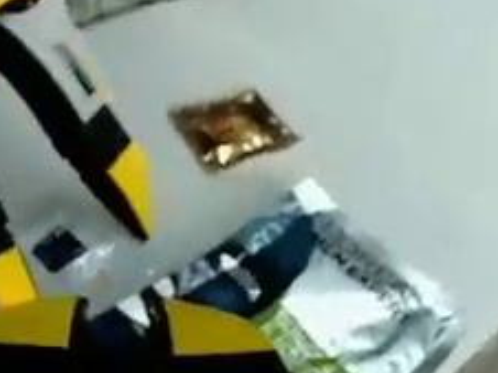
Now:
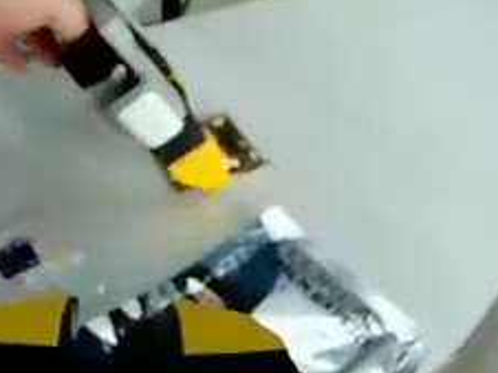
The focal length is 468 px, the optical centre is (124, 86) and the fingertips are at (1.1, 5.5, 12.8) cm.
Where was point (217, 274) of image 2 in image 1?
[250, 250]
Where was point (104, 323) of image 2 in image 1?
[136, 303]
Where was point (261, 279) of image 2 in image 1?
[296, 253]
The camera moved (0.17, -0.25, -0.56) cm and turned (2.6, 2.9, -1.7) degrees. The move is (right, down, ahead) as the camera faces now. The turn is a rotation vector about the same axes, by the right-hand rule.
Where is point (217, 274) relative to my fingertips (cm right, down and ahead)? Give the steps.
Match in image 1: (250, 250)
Lens distortion: too large to triangulate
Depth: about 21.1 cm
Right of the camera: about 4.5 cm
Down from the camera: about 9.1 cm
From the fingertips = (right, down, depth) - fingertips = (4.5, 9.1, 21.1) - (1.1, 5.5, 12.8) = (3.4, 3.6, 8.3) cm
Between the fingers? no
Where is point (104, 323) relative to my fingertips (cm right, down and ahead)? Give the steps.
Match in image 1: (136, 303)
Lens distortion: too large to triangulate
Depth: about 19.2 cm
Right of the camera: about -0.9 cm
Down from the camera: about 10.7 cm
From the fingertips = (right, down, depth) - fingertips = (-0.9, 10.7, 19.2) - (1.1, 5.5, 12.8) = (-2.0, 5.2, 6.4) cm
Between the fingers? no
